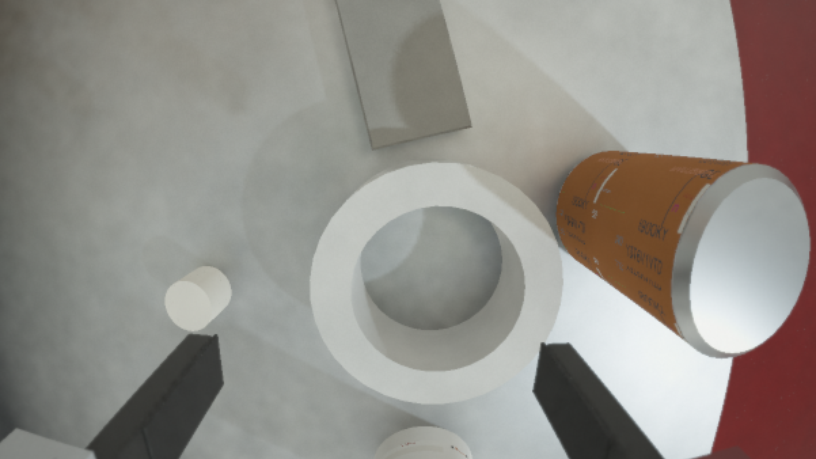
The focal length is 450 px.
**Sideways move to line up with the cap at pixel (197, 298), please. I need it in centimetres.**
left 9.4 centimetres

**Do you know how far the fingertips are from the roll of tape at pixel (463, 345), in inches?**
4.6 inches

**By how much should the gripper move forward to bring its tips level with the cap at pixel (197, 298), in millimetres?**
104 millimetres

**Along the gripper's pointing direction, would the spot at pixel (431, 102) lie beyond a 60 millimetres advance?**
yes

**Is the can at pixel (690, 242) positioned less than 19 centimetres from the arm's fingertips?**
yes

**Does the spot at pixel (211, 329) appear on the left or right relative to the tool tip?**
left

